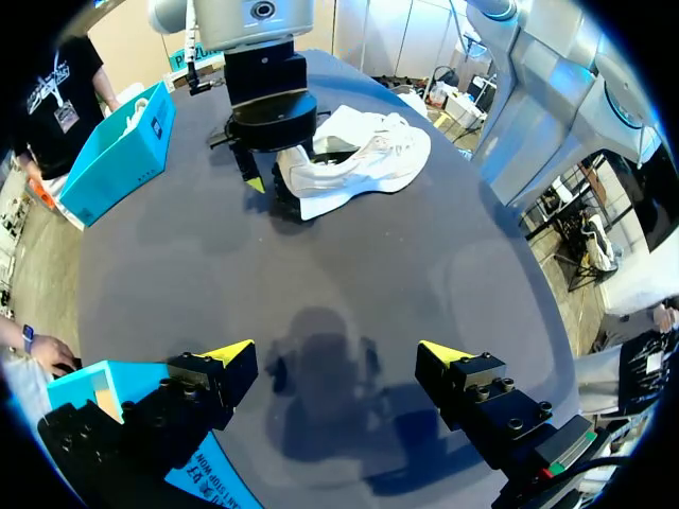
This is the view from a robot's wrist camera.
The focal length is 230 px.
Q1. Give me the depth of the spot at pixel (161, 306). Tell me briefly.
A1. The camera is 0.259 m from the spot at pixel (161, 306).

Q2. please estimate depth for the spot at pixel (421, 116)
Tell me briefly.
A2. Maybe 0.472 m.

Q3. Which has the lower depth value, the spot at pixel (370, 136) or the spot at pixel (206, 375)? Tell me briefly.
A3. The spot at pixel (206, 375) is closest.

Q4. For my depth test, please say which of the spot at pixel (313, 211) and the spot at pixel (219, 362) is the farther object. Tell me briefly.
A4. I'd go with the spot at pixel (313, 211).

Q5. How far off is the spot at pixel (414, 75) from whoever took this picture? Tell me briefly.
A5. About 1.954 m from the camera.

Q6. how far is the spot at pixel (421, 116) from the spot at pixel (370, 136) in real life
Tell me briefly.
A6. Best guess: 0.332 m.

